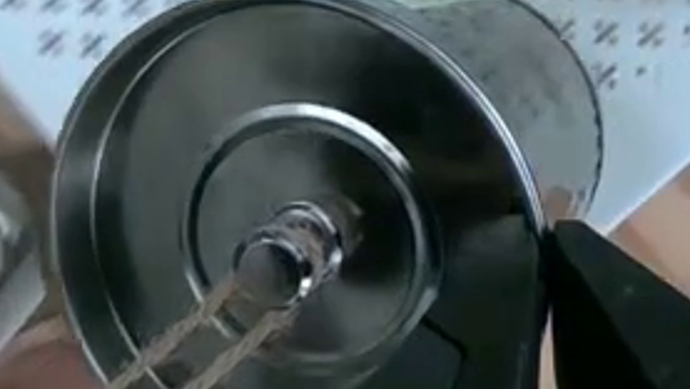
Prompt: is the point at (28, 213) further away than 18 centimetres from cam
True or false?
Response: True

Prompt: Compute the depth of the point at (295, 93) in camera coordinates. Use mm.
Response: 117 millimetres from the camera.

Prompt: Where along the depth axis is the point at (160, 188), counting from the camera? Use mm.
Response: 132 millimetres from the camera.

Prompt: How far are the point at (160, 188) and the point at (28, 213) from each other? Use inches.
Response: Around 7.8 inches, point to point.

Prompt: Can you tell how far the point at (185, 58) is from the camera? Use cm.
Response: Roughly 12.4 centimetres.

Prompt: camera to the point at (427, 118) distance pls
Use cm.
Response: Roughly 11.1 centimetres.

